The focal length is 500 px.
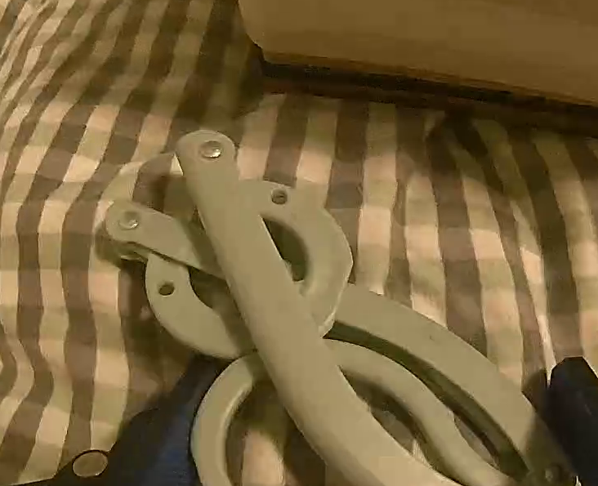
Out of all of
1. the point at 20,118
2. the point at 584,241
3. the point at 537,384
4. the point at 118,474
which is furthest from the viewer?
the point at 20,118

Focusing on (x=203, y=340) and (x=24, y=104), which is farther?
(x=24, y=104)

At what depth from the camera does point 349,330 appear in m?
0.107

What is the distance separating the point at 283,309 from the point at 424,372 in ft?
0.105

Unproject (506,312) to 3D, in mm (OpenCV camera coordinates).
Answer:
(53, 18, 120)

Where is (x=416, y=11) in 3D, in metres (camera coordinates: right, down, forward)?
(0.029, -0.062, 0.122)

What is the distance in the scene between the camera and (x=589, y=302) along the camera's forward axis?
12.5 centimetres

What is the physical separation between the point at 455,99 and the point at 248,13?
0.070 meters

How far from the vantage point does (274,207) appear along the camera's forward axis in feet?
0.397

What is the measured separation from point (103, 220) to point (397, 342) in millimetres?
85

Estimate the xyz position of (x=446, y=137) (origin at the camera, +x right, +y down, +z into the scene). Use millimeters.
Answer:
(47, -34, 155)

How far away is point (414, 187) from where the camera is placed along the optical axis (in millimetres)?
143

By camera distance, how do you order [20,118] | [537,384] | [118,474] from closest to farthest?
[118,474], [537,384], [20,118]

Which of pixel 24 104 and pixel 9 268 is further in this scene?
pixel 24 104

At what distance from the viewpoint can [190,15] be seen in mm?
182

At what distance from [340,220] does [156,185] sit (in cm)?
5.3

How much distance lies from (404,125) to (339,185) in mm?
34

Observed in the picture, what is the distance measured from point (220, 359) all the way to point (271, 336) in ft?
0.063

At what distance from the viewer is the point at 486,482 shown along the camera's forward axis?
0.085m

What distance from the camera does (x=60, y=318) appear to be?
12.3 centimetres

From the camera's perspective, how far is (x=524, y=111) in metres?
0.146

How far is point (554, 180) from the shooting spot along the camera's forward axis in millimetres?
142

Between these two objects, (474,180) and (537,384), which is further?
(474,180)
